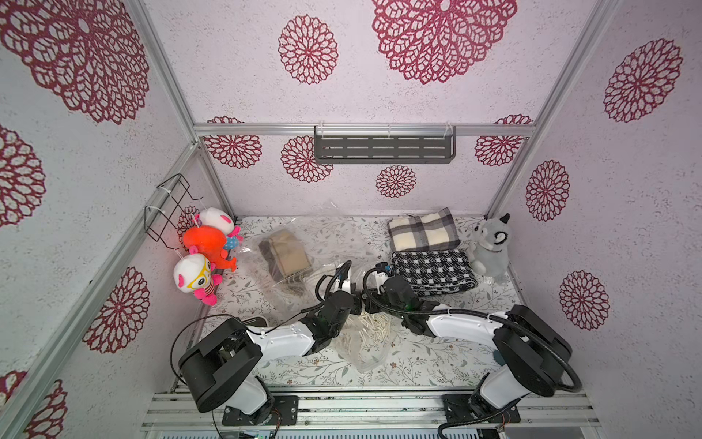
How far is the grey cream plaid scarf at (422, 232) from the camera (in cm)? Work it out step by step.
Physical size ≈ 27.2 cm
Endpoints: (389, 237), (456, 226)
Size in the image = √((456 - 389)² + (237 - 226)²) = 68 px
Focal length ≈ 270 px
Distance = focal length · physical size / size in the image = 270 · 27.2 / 68 = 108.0 cm
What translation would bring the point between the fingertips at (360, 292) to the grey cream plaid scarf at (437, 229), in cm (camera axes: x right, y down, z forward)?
31.8, -21.4, 21.2
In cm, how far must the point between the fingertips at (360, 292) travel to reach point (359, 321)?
9.2
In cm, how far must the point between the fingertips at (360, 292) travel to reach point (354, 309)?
10.5
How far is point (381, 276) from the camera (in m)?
0.806
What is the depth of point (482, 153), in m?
1.044
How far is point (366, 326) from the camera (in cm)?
83.0
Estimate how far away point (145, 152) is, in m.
0.749
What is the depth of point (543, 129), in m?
0.930
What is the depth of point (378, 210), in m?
1.262
